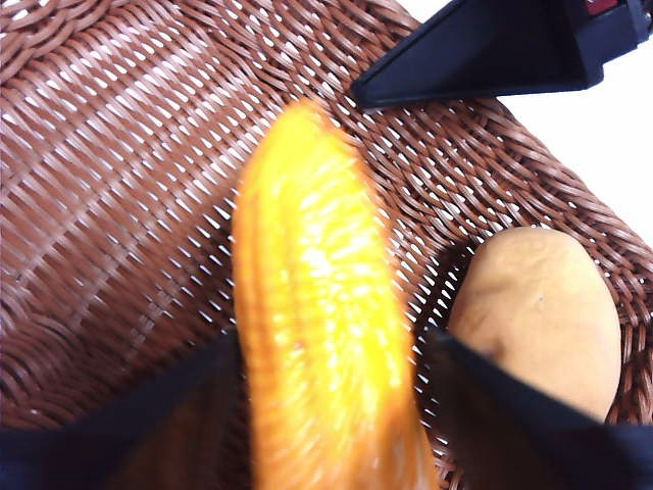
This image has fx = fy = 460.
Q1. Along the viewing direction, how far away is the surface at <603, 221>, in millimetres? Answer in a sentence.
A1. In this image, the depth of the surface at <603, 221> is roughly 206 millimetres.

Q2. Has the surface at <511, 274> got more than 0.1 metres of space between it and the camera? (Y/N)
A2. Y

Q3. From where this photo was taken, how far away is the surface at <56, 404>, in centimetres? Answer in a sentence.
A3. Measured from the camera, the surface at <56, 404> is 15.5 centimetres away.

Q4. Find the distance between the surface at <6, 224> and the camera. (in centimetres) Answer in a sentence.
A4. In this image, the depth of the surface at <6, 224> is roughly 16.7 centimetres.

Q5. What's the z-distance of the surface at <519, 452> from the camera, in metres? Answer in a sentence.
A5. The distance between the lens and the surface at <519, 452> is 0.079 metres.

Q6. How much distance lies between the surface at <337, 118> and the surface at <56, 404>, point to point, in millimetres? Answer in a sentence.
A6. Taking depth into account, the surface at <337, 118> and the surface at <56, 404> are 153 millimetres apart.

